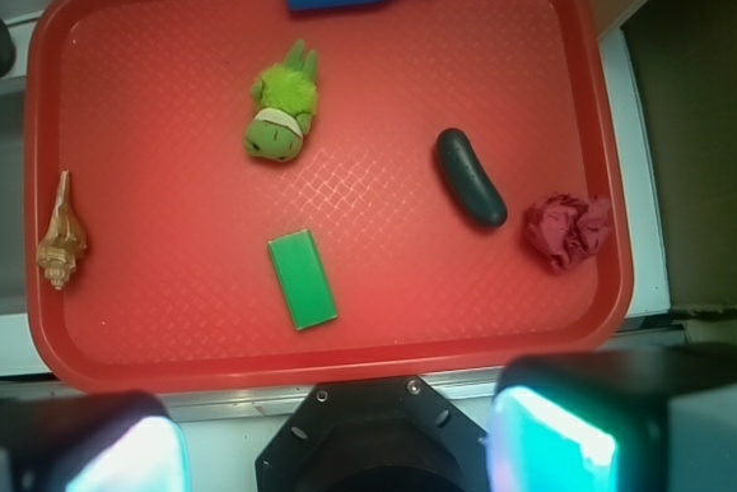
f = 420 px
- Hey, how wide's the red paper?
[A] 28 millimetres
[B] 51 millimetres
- B
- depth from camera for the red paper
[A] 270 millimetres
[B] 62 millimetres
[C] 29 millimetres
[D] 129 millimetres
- A
